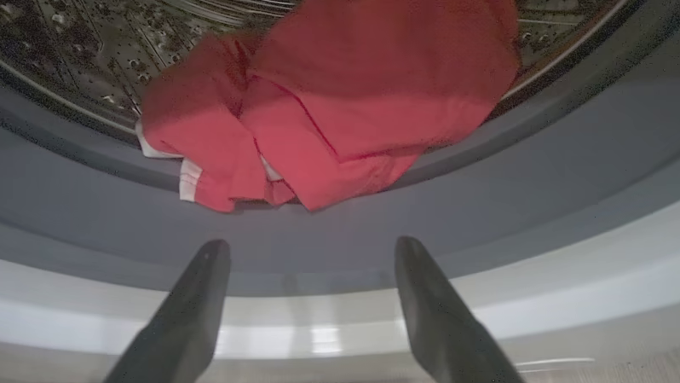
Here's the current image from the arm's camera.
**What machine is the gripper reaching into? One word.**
Washer

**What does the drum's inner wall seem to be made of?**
It seems to be made of shiny perforated metal.

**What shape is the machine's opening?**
Round, with a curved rim

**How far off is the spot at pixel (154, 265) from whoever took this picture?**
220 millimetres.

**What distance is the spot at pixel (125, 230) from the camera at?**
225 millimetres.

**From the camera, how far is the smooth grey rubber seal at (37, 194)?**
214 millimetres.

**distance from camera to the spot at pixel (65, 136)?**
240 millimetres.

